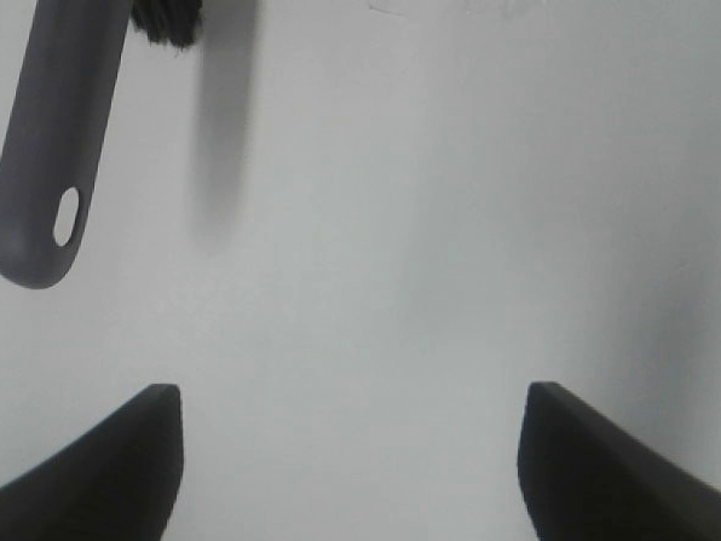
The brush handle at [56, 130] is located 16.4 centimeters from the end effector's fingertips.
